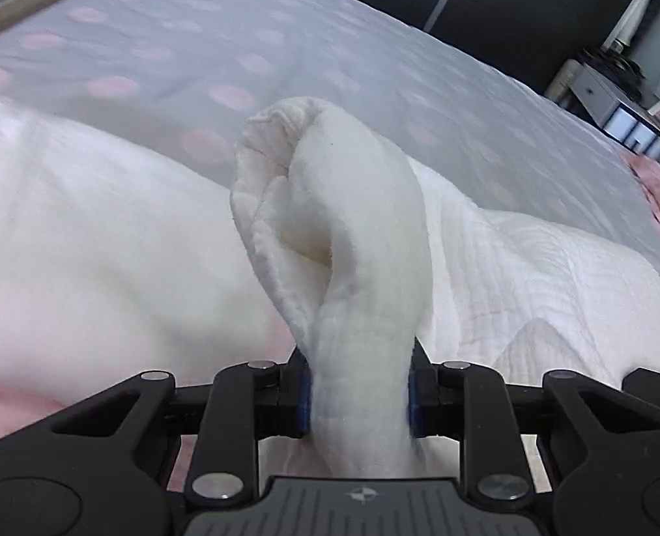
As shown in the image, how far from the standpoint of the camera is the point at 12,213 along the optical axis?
0.897 ft

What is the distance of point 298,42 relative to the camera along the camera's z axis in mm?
943

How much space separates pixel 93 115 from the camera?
1.749 ft

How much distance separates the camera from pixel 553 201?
92.7 cm

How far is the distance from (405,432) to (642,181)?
1649mm

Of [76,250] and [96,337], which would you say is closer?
[96,337]

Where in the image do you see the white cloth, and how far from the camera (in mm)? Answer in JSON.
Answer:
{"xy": [359, 288], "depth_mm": 128}

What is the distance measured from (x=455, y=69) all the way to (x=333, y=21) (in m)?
0.378

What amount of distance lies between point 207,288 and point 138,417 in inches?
10.27

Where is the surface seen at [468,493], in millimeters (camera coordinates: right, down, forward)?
(18, 31, 59)

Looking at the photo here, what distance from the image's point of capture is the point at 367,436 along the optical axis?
0.107 meters

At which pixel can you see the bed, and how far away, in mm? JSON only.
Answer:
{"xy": [333, 55], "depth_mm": 964}

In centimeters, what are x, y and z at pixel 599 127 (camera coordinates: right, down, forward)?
(110.1, -56.5, 172.0)

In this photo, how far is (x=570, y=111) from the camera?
1.986 metres

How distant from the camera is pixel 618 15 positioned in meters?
1.976

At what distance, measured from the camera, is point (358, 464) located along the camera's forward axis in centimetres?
10.5

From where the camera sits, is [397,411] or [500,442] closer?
[500,442]

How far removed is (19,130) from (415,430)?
14.26 inches

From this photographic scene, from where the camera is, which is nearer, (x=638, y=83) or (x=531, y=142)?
(x=531, y=142)
